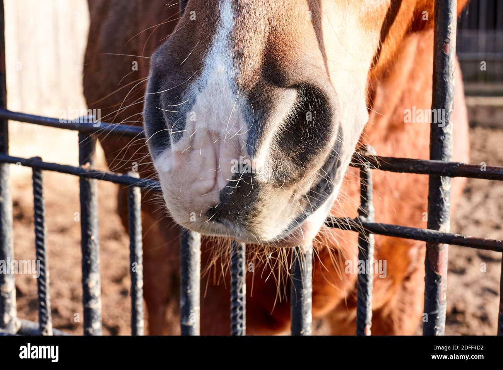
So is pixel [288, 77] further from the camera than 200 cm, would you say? no
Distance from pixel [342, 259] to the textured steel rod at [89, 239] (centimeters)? about 37.4 cm
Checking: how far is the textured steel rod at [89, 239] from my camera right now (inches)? about 39.1 in
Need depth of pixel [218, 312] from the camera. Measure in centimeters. about 120.0 cm
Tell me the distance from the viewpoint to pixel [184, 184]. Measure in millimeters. about 746 mm
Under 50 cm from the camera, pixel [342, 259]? no
